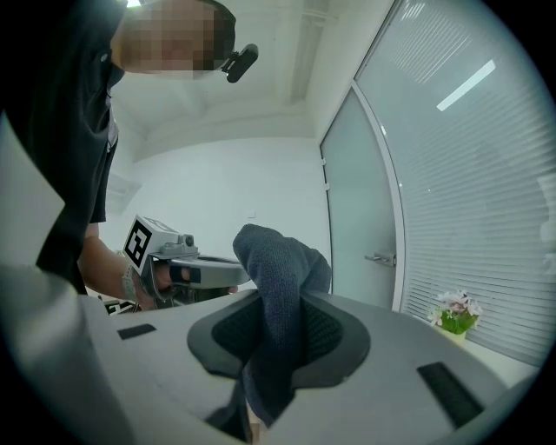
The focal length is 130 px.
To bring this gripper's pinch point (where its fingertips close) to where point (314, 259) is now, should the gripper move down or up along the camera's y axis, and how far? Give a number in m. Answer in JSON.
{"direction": "up", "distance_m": 0.021}

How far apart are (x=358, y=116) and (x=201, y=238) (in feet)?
6.281

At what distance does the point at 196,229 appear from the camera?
4.642 ft

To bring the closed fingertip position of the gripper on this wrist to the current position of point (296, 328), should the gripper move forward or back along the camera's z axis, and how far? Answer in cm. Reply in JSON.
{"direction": "back", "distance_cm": 2.9}

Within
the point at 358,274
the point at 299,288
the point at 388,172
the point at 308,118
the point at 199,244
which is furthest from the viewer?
the point at 308,118

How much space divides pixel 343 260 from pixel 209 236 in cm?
144.8

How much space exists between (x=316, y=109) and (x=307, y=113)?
1.032 ft

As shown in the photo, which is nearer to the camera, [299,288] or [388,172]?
[299,288]

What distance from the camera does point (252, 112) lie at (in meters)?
1.613

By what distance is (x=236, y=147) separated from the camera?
60.15 inches

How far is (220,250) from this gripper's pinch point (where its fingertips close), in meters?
1.470

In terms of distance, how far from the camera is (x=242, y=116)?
1.604m

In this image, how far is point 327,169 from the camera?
1.391m

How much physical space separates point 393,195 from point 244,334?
0.834 meters

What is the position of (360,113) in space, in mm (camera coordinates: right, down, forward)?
(591, -789, 690)

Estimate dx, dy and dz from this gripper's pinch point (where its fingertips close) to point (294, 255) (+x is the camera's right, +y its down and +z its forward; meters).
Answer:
(0.019, -0.028, -0.008)

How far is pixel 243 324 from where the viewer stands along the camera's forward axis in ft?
0.227

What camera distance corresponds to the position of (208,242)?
1.403 m

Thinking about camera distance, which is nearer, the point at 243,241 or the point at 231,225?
the point at 243,241

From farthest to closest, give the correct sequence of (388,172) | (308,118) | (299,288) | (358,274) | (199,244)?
(308,118) → (199,244) → (358,274) → (388,172) → (299,288)

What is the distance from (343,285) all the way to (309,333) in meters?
1.323

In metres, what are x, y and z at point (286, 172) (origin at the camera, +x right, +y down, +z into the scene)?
(0.086, -0.593, 1.491)

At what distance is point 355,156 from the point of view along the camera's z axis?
87.2 centimetres

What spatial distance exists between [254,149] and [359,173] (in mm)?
1250

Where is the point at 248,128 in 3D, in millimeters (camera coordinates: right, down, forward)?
(-430, -1314, 1570)

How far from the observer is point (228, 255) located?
4.559ft

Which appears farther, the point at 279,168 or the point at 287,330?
the point at 279,168
